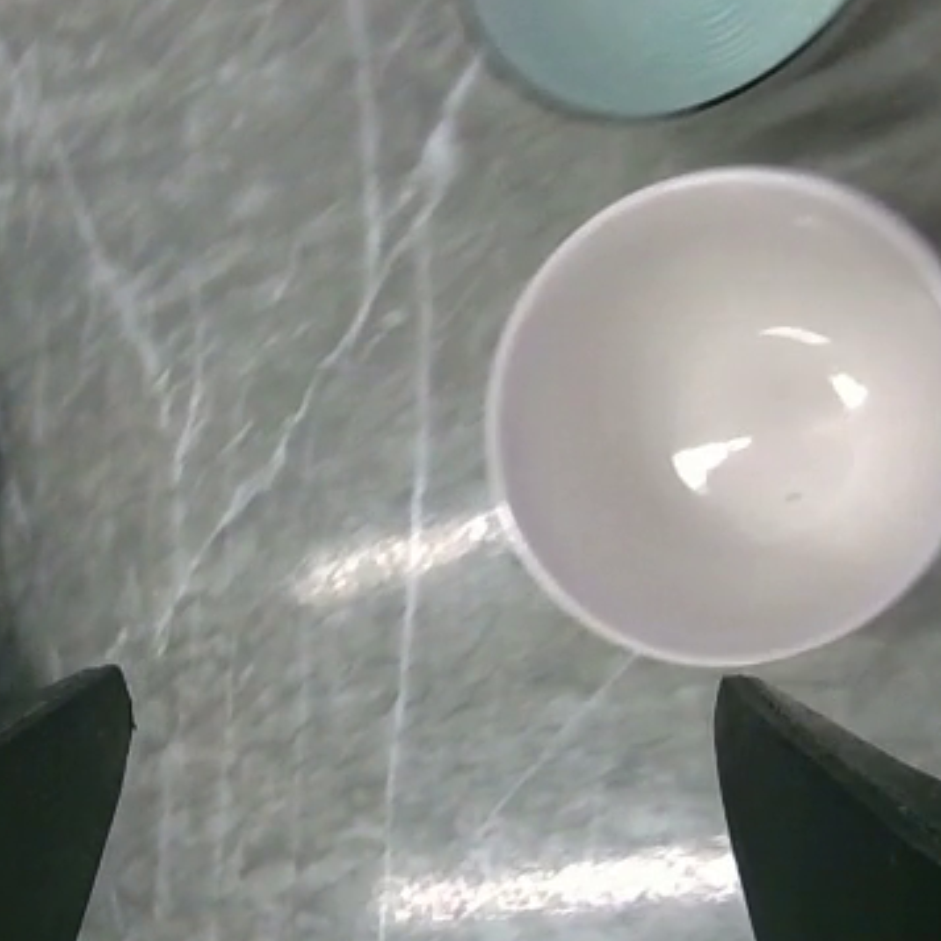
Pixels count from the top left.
Fingertips to the teal bowl at (610, 27): how far?
A) 13cm
B) 22cm
C) 38cm
D) 7cm
B
